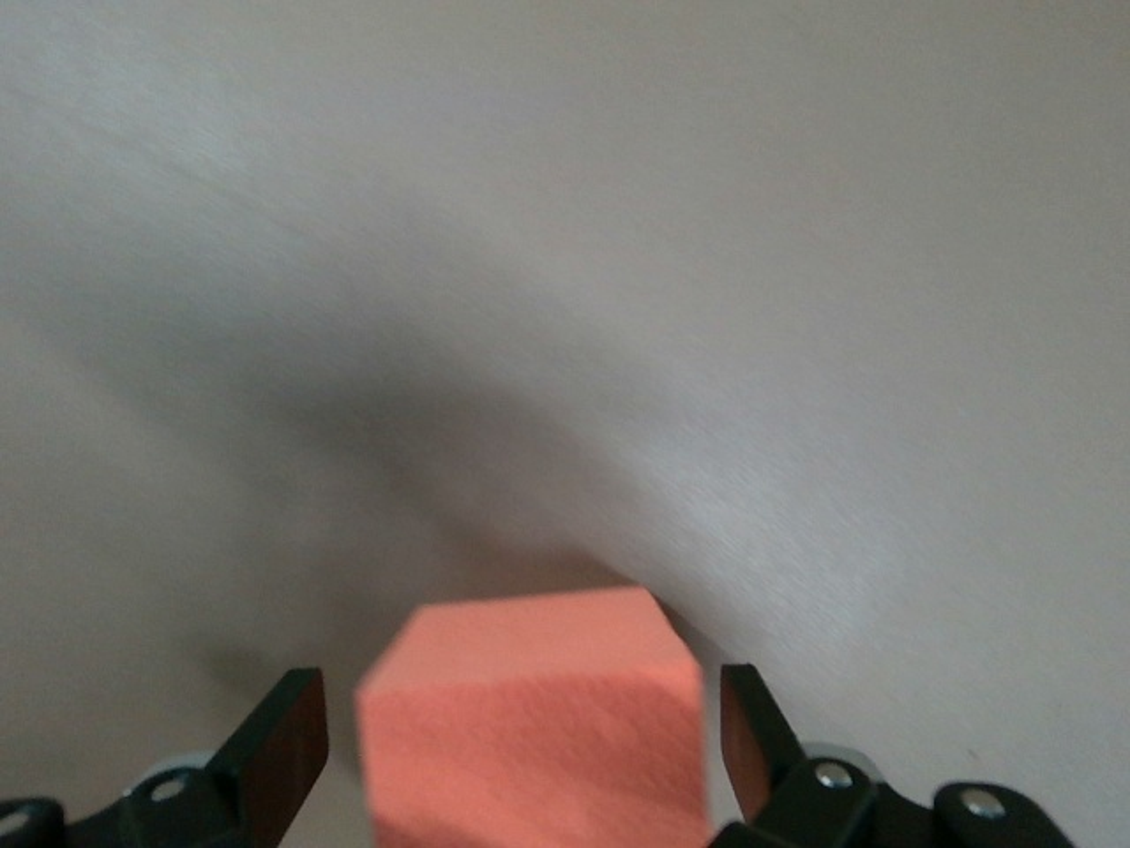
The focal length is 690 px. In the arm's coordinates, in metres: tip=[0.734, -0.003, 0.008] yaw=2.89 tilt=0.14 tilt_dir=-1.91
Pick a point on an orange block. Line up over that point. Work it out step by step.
Orange block: pixel (535, 719)
Spot straight below the gripper: (524, 675)
Gap right in the picture ~ 0.005 m
Gap up in the picture ~ 0.009 m (as if seen from straight overhead; perspective puts the point's pixel below the landing spot)
Picture right, in the arm's axes = (cos(yaw), sin(yaw)) = (cos(2.89), sin(2.89)) = (-0.969, 0.249)
Picture up, in the arm's axes = (-sin(yaw), cos(yaw)) = (-0.249, -0.969)
Move = gap right * picture right + gap up * picture up = 0.005 * (-0.969, 0.249) + 0.009 * (-0.249, -0.969) = (-0.007, -0.007) m
Target = tip + move = (0.734, -0.003) + (-0.007, -0.007) = (0.727, -0.010) m
Length of the move = sqrt((-0.007)**2 + (-0.007)**2) = 0.010 m
Lined up before moving (within 0.02 m)? 0.010 < 0.02, so yes
